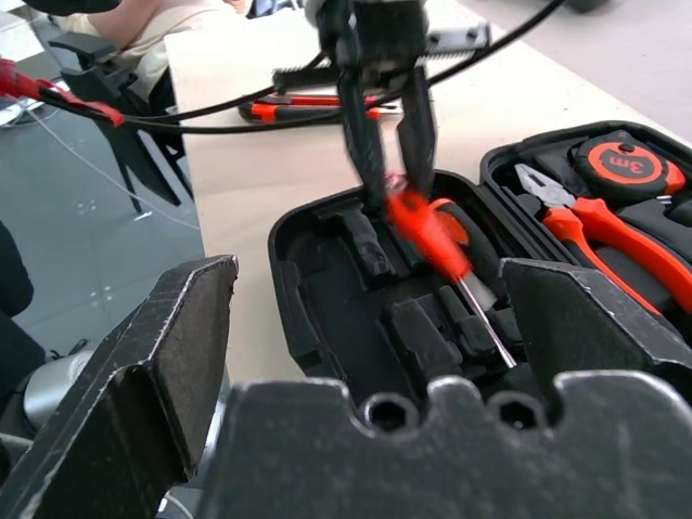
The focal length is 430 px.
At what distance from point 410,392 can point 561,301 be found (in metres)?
0.148

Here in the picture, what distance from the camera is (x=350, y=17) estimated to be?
19.9 cm

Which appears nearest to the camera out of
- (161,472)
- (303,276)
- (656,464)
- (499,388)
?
(656,464)

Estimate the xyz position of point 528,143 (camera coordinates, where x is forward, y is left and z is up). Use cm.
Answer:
(30.4, -13.0, 8.3)

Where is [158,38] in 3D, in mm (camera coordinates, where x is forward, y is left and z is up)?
(1001, 444, 526)

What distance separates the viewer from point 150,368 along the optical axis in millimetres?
58

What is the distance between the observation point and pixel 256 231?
311 millimetres

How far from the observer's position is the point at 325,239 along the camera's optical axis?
0.934 feet

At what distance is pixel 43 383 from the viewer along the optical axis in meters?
0.363

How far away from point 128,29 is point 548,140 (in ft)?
3.449

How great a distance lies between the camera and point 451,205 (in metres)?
0.270

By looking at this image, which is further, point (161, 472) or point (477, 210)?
point (477, 210)

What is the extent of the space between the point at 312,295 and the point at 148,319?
0.631 feet

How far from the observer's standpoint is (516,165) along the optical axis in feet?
0.971

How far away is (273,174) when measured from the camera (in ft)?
1.161

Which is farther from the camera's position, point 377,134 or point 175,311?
point 377,134

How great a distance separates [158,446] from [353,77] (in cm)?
19.6

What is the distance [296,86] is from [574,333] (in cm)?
21.1

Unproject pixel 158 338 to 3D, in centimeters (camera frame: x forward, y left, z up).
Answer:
(6.1, 2.7, -1.1)

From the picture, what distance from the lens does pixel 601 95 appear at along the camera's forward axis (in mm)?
395

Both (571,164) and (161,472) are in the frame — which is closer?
(161,472)

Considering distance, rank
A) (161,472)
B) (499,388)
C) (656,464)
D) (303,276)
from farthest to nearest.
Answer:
(303,276) → (499,388) → (161,472) → (656,464)

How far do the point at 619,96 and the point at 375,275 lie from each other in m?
0.319
